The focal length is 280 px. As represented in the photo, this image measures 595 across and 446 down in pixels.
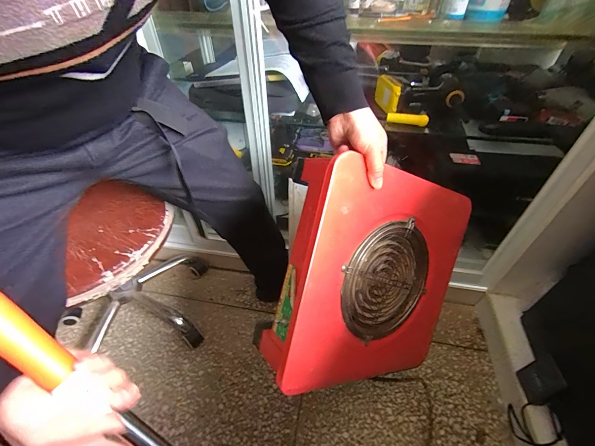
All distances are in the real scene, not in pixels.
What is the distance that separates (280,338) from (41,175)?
0.422 meters

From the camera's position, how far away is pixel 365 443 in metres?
0.689

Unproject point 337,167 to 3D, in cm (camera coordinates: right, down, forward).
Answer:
(5.6, -7.9, 39.3)

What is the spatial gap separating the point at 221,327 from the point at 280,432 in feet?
1.120

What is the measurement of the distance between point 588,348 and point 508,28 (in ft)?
2.390

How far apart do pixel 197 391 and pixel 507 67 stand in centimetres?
144.7

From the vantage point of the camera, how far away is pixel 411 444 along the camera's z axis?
2.267 ft

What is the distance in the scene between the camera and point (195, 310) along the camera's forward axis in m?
0.949

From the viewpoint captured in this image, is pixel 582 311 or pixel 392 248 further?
pixel 582 311

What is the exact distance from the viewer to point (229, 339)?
0.872m

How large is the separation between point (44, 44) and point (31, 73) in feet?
0.108

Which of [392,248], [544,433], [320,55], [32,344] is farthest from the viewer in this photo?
[544,433]

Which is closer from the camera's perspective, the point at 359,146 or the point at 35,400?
the point at 35,400

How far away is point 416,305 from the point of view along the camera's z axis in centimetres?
57.6

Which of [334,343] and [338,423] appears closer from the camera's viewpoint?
[334,343]

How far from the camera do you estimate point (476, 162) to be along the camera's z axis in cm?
70.6

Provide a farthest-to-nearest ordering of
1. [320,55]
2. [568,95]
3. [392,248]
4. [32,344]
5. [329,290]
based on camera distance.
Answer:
[568,95]
[392,248]
[329,290]
[320,55]
[32,344]

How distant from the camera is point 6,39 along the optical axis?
0.587 ft

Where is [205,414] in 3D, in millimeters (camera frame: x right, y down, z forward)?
(-240, 500, 731)

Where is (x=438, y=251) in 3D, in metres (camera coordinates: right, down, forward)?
(0.284, 0.058, 0.565)

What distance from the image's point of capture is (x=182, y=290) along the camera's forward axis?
3.295ft

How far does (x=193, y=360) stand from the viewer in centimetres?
83.2

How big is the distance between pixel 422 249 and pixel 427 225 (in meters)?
0.050
